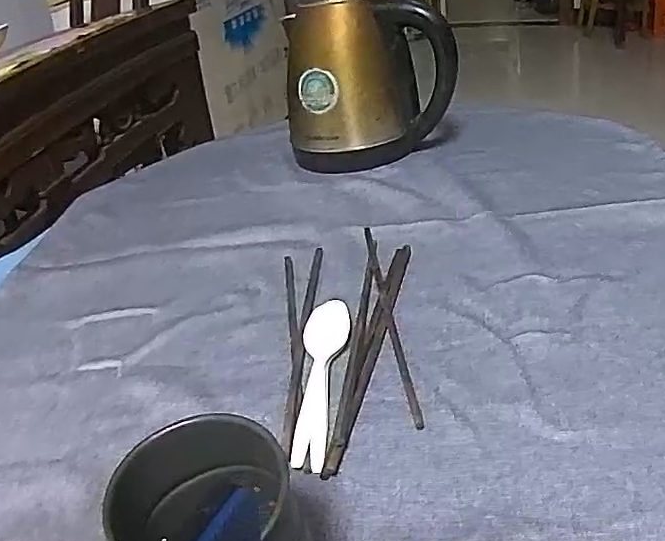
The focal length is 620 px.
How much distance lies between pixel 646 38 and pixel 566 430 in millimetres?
4253

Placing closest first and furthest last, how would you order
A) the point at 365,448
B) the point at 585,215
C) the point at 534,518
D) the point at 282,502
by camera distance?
the point at 282,502 < the point at 534,518 < the point at 365,448 < the point at 585,215

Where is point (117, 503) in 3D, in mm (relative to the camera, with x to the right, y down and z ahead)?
(-94, 91, 232)

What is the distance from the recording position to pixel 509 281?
475 mm

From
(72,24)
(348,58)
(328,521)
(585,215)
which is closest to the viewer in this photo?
(328,521)

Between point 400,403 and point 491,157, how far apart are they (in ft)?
1.30

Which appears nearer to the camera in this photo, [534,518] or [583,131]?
[534,518]

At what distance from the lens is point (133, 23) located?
3.153 ft

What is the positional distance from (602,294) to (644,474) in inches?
6.96

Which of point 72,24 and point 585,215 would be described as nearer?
point 585,215

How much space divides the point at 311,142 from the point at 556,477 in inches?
20.17

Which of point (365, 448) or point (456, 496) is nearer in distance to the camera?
point (456, 496)

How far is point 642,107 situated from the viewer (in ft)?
8.09

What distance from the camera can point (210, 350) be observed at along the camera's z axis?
0.47 metres

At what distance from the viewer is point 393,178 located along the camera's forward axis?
677 mm

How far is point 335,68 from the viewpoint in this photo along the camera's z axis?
67.0cm

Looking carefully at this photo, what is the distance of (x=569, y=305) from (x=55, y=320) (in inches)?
18.57

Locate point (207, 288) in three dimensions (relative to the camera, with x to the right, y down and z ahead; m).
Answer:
(-0.115, 0.015, 0.553)

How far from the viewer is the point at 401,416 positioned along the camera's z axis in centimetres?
37.6

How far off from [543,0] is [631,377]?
4964 millimetres

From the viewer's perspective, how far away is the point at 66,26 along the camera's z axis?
1829 mm

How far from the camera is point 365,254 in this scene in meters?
0.55

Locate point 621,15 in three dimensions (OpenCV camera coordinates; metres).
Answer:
(1.877, -1.816, 3.648)
